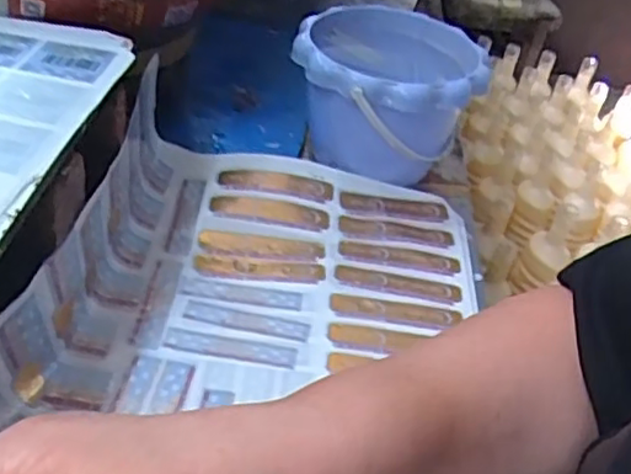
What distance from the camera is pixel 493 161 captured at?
57.49 inches

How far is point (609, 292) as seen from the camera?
1.126ft

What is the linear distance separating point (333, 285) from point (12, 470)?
1.111ft

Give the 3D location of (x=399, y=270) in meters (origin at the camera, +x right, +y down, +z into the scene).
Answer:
(0.062, 0.025, 0.555)

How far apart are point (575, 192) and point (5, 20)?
1.105m

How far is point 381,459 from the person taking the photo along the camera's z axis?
245 millimetres

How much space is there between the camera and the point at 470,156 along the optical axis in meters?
1.414

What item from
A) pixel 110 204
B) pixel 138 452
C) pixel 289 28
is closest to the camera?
pixel 138 452

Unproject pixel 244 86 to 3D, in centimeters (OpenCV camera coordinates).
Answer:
(-6.8, -14.3, 71.5)

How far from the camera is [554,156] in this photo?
1541 mm

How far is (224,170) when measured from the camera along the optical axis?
0.600 metres

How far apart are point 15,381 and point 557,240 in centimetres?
97.1

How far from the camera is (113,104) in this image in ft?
1.512

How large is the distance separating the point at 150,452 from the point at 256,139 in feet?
1.552

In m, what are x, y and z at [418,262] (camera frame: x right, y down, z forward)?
(0.078, 0.019, 0.564)

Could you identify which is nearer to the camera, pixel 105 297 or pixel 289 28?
pixel 105 297

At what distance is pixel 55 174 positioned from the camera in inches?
15.46

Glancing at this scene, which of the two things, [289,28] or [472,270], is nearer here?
[472,270]

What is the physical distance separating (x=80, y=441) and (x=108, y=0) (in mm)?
364

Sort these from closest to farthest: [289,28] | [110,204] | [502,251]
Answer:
[110,204] → [289,28] → [502,251]

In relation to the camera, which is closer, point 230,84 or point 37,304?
point 37,304

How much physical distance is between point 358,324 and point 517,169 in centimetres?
98.9

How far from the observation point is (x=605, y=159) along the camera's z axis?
60.79 inches
